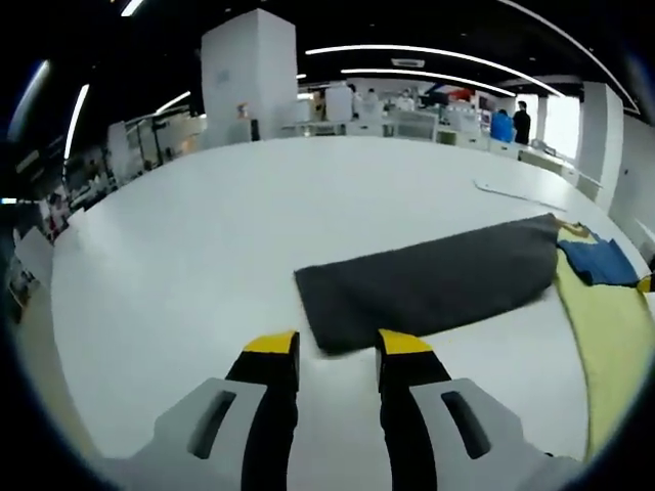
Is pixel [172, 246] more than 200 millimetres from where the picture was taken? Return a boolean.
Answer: True
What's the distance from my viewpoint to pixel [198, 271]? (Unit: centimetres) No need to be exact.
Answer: Around 21 centimetres.
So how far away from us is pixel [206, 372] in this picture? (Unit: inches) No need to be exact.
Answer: Around 5 inches.
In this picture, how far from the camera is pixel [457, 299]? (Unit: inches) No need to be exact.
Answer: Around 7 inches.
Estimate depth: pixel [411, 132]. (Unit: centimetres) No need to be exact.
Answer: Around 195 centimetres.
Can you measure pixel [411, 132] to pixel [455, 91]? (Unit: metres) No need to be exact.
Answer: Around 4.85 metres.
